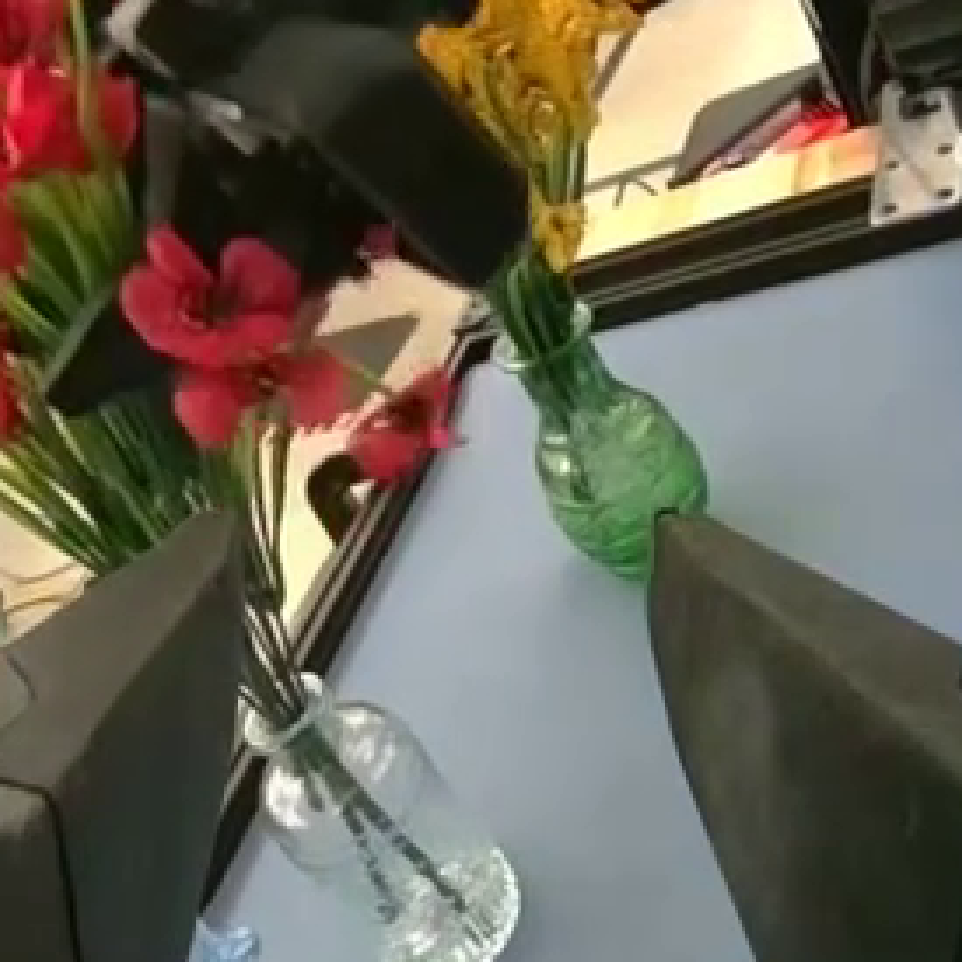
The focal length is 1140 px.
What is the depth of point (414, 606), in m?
0.63
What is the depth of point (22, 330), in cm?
26.9
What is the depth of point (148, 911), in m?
0.07
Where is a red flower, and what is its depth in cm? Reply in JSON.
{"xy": [215, 320], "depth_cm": 25.1}
